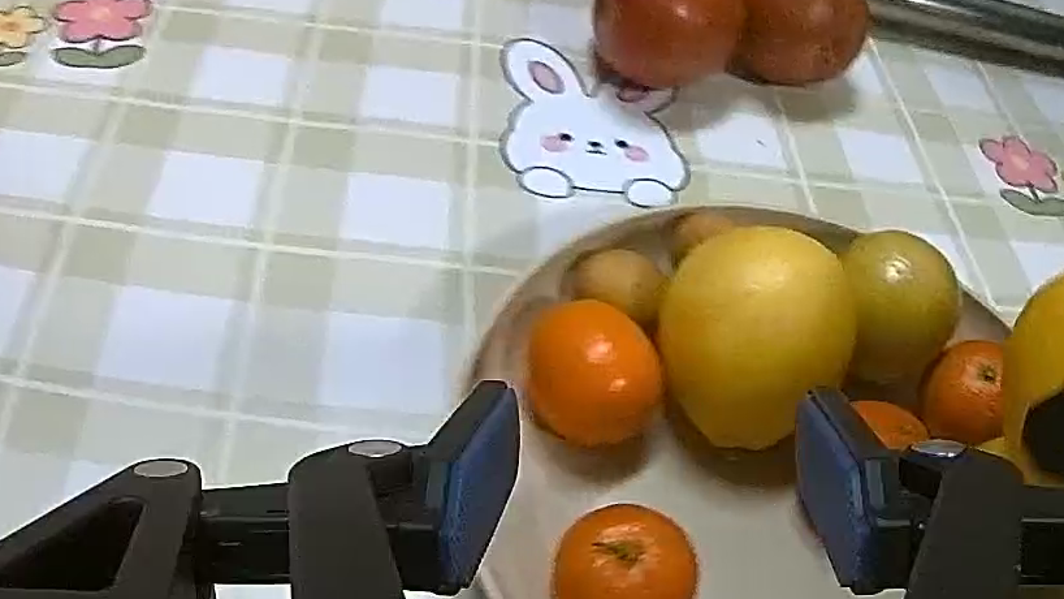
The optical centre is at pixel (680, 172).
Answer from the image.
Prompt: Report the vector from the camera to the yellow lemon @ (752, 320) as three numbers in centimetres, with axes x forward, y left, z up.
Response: (24.2, -2.4, -3.7)

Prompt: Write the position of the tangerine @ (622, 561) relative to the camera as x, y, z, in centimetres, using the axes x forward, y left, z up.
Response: (20.9, 0.8, -8.8)

